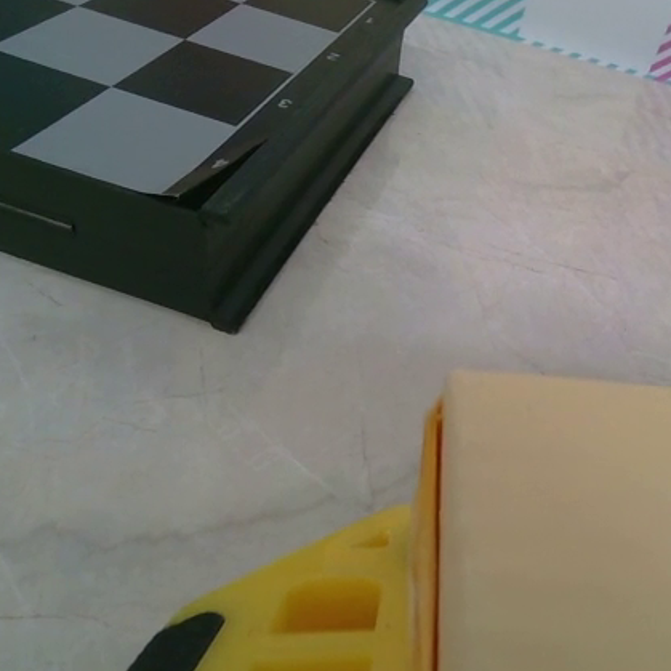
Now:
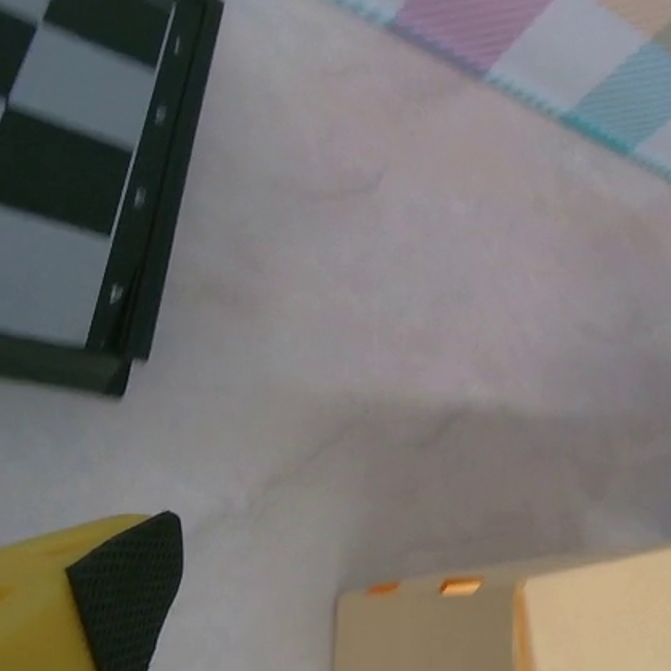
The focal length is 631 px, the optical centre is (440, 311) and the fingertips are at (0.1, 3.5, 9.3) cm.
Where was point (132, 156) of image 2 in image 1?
[288, 77]
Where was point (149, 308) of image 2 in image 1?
[255, 175]
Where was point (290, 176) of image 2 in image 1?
[504, 170]
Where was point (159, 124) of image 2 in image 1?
[328, 61]
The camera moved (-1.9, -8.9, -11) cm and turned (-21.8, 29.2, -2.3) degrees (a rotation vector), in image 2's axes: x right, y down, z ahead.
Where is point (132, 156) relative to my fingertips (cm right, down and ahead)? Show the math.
Match in image 1: (288, 77)
Lens distortion: small
Corrected for the turn = (288, 77) rotated by (21.8, -29.2, 2.3) degrees = (-270, -473)
Disparity in y = -473 - 156 = -629 px
Pixels from centre = -473 - 311 = -784 px
Depth = (focal length * move down - pixels from centre * move ahead) / disparity = (631 * (-8.9) - (-784) * (-11)) / (-629) = (-5615.9 - 8624) / (-629) = -14239.9 / (-629) = 22.6 cm
Right of the camera ≈ -11.2 cm
Down from the camera ≈ -5.6 cm
Offset = (right, down, depth) - fingertips = (-11.2, -5.6, 22.6) - (0.1, 3.5, 9.3) = (-11.3, -9.1, 13.3) cm
If I closed now, would that point be between the fingertips? no
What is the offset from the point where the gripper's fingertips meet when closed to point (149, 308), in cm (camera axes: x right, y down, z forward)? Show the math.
Match in image 1: (255, 175)
Lens distortion: small
Corrected for the turn = (255, 175) rotated by (21.8, -29.2, 2.3) degrees = (-307, -278)
Disparity in y = -278 - 308 = -586 px
Pixels from centre = -278 - 311 = -589 px
Depth = (focal length * move down - pixels from centre * move ahead) / disparity = (631 * (-8.9) - (-589) * (-11)) / (-586) = (-5615.9 - 6479) / (-586) = -12094.9 / (-586) = 20.6 cm
Right of the camera = (x - centre x) * depth / focal length = (149 - 440) * 20.6 / 631 = -9.5 cm
Down from the camera = (y - centre y) * depth / focal length = (308 - 311) * 20.6 / 631 = -0.1 cm
Offset = (right, down, depth) - fingertips = (-9.5, -0.1, 20.6) - (0.1, 3.5, 9.3) = (-9.6, -3.6, 11.3) cm
If I closed now, would that point be between the fingertips? no
